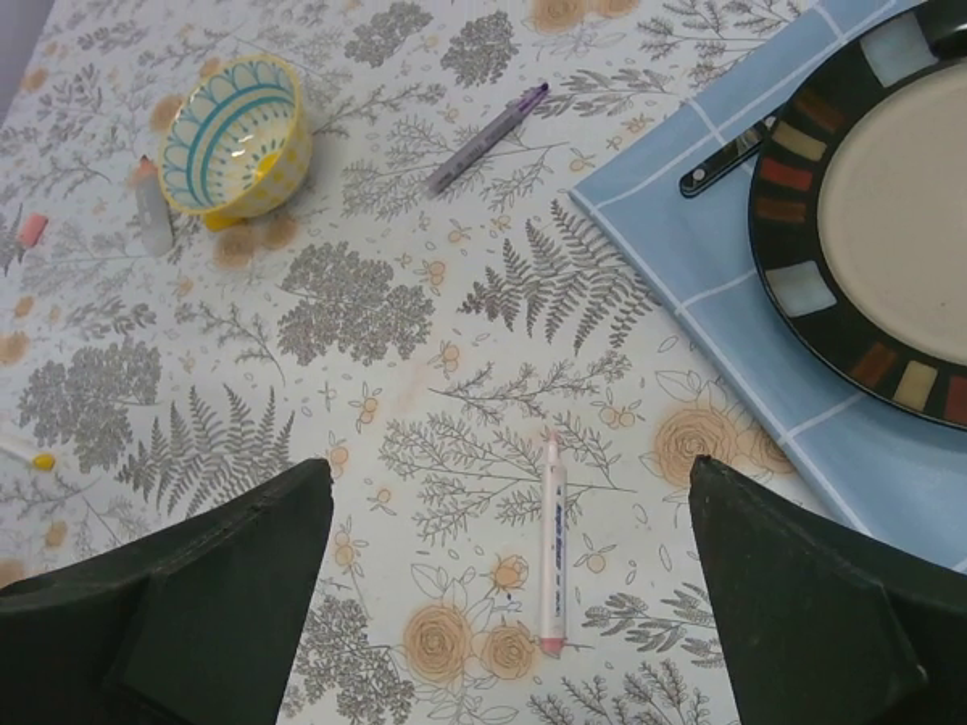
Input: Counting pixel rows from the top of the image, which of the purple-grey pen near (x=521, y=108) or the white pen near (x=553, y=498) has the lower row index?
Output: the purple-grey pen
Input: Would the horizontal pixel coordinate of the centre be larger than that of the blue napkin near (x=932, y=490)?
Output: no
